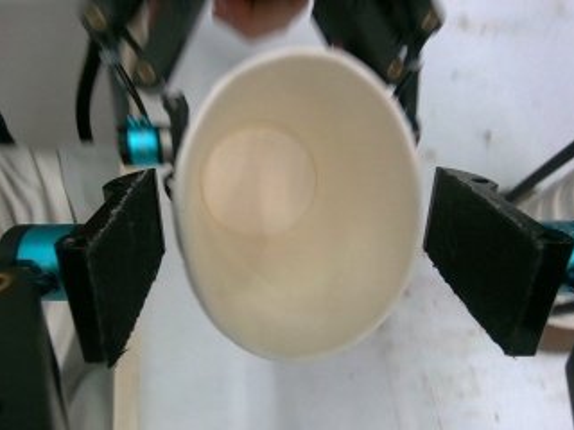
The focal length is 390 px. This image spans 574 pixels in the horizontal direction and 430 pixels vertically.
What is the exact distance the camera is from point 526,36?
0.35 meters

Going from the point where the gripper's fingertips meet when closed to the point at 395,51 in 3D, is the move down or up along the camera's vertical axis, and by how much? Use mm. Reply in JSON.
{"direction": "up", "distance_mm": 66}

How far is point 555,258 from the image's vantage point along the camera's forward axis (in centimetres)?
7.2

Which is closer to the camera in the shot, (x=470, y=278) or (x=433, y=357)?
(x=470, y=278)

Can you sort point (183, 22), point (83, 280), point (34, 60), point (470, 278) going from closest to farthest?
point (83, 280) < point (470, 278) < point (183, 22) < point (34, 60)

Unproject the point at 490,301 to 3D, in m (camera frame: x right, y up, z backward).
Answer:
(0.044, -0.019, -0.086)

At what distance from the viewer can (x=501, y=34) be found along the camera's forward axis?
352 millimetres

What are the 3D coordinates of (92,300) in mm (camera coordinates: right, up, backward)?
(-36, -16, -71)

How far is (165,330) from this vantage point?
0.23 metres

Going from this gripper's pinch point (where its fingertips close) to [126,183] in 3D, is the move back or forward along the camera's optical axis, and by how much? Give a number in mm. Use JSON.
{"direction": "back", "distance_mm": 19}

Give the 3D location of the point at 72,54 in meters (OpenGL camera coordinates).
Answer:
(-0.606, 0.454, -1.060)

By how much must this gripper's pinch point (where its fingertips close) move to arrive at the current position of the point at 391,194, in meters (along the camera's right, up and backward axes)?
(0.033, 0.013, -0.022)

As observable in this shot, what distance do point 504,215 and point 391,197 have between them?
5.5 centimetres

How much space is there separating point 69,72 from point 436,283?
44.58 inches

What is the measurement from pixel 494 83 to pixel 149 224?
326mm

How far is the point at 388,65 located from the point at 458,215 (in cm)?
7.1

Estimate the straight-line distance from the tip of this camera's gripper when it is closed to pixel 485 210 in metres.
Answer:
0.05

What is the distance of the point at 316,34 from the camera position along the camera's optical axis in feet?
1.09

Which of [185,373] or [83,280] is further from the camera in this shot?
[185,373]

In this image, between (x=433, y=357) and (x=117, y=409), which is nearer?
(x=117, y=409)

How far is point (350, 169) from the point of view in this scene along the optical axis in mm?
144

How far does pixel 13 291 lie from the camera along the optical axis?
0.06 meters

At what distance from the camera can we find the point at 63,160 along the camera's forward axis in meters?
0.37

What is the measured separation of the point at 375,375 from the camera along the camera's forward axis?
0.23m

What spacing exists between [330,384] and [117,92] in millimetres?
186

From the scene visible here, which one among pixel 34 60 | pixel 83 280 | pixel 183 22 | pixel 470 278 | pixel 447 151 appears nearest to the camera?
pixel 83 280
